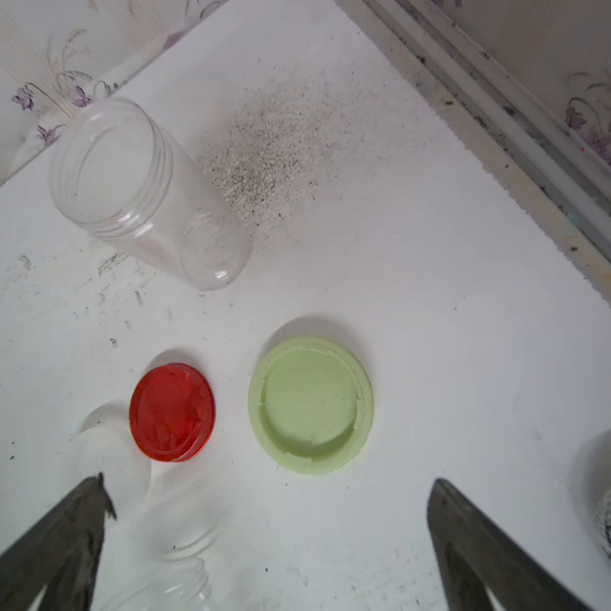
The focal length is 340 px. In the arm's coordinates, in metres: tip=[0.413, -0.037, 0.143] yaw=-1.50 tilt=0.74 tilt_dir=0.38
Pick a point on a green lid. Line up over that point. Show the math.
Green lid: at (309, 397)
Going straight down, the gripper lands at: (321, 439)
Gap right in the image ~ -0.006 m
Gap up in the image ~ 0.025 m
Image right, in the arm's axes = (cos(yaw), sin(yaw)) = (cos(-1.50), sin(-1.50)) = (0.071, -0.997)
Image up, in the arm's axes = (-sin(yaw), cos(yaw)) = (0.997, 0.071)
Move = gap right * image right + gap up * image up = -0.006 * (0.071, -0.997) + 0.025 * (0.997, 0.071) = (0.024, 0.008) m
Goal = tip + move = (0.413, -0.037) + (0.024, 0.008) = (0.437, -0.029) m
Distance to move = sqrt(0.024**2 + 0.008**2) = 0.025 m
Lined up before moving (within 0.02 m)? 0.025 >= 0.02, so no
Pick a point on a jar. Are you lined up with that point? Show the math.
Jar: at (130, 187)
Going straight down, the gripper lands at: (321, 439)
Gap right in the image ~ -0.072 m
Gap up in the image ~ 0.113 m
Image right, in the arm's axes = (cos(yaw), sin(yaw)) = (cos(-1.50), sin(-1.50)) = (0.071, -0.997)
Image up, in the arm's axes = (-sin(yaw), cos(yaw)) = (0.997, 0.071)
Move = gap right * image right + gap up * image up = -0.072 * (0.071, -0.997) + 0.113 * (0.997, 0.071) = (0.108, 0.080) m
Goal = tip + move = (0.413, -0.037) + (0.108, 0.080) = (0.521, 0.043) m
Distance to move = sqrt(0.108**2 + 0.080**2) = 0.134 m
Lined up (within 0.02 m)? 0.134 >= 0.02, so no
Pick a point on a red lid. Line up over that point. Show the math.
Red lid: at (170, 412)
Going straight down, the gripper lands at: (321, 439)
Gap right in the image ~ -0.104 m
Gap up in the image ~ 0.013 m
Image right, in the arm's axes = (cos(yaw), sin(yaw)) = (cos(-1.50), sin(-1.50)) = (0.071, -0.997)
Image up, in the arm's axes = (-sin(yaw), cos(yaw)) = (0.997, 0.071)
Move = gap right * image right + gap up * image up = -0.104 * (0.071, -0.997) + 0.013 * (0.997, 0.071) = (0.006, 0.105) m
Goal = tip + move = (0.413, -0.037) + (0.006, 0.105) = (0.419, 0.068) m
Distance to move = sqrt(0.006**2 + 0.105**2) = 0.105 m
Lined up before moving (within 0.02 m)? 0.105 >= 0.02, so no
